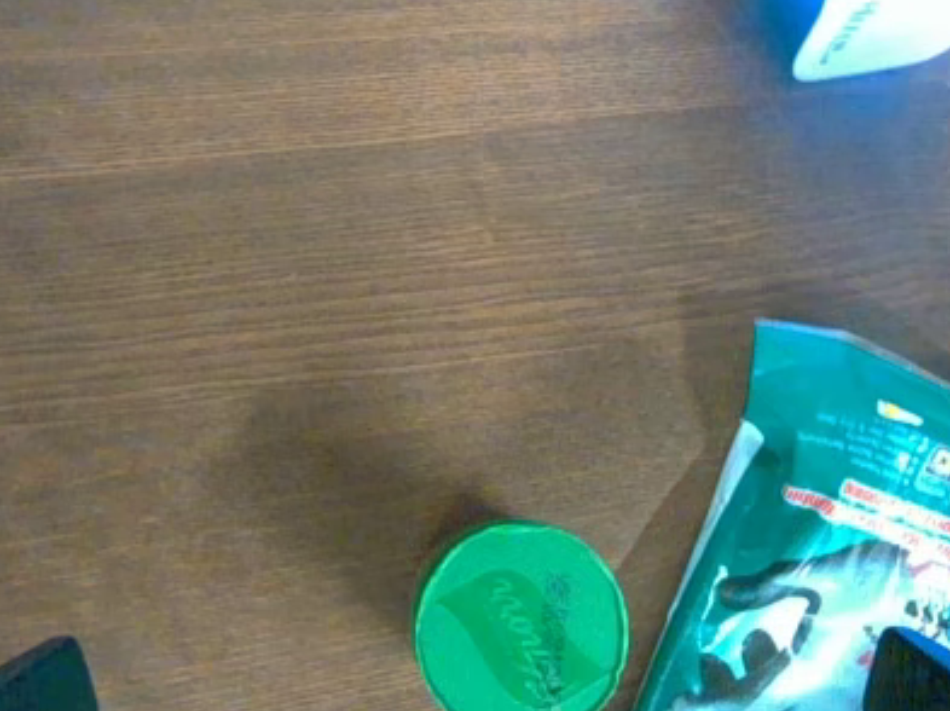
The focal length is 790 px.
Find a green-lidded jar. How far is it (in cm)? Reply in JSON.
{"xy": [518, 613], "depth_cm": 24.4}
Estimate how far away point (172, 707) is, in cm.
30.1
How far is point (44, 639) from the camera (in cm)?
30.0
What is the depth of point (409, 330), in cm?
33.5
